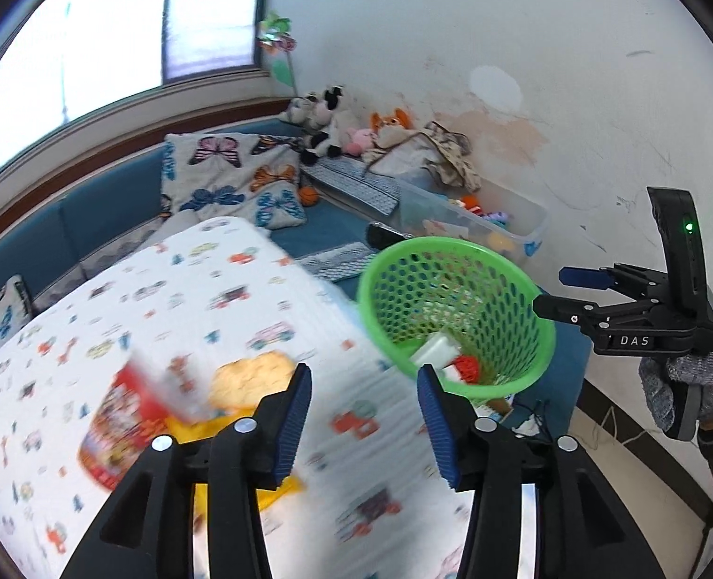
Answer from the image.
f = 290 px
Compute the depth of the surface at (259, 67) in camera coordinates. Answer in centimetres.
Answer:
~149.2 cm
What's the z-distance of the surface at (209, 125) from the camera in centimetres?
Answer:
~113.9 cm
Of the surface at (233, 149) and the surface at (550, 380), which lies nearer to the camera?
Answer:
the surface at (550, 380)
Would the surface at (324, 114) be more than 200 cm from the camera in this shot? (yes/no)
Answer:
no
